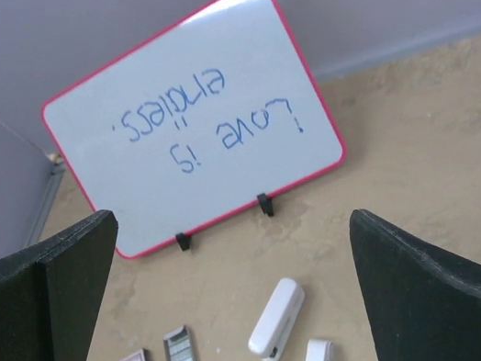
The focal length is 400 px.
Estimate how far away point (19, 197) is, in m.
0.96
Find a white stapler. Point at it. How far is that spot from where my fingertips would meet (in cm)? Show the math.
Where the fingertips would meet: at (231, 218), depth: about 15.0 cm
White stapler: at (270, 335), depth: about 48.4 cm
Ahead = object depth - fingertip depth = 48.4 - 15.0 = 33.4 cm
Right of the fingertips: about 4.3 cm
Down from the fingertips: about 17.7 cm
Straight-line distance = sqrt(ahead^2 + right^2 + down^2) = sqrt(33.4^2 + 4.3^2 + 17.7^2) = 38.0 cm
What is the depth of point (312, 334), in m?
0.51
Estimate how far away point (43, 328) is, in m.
0.09
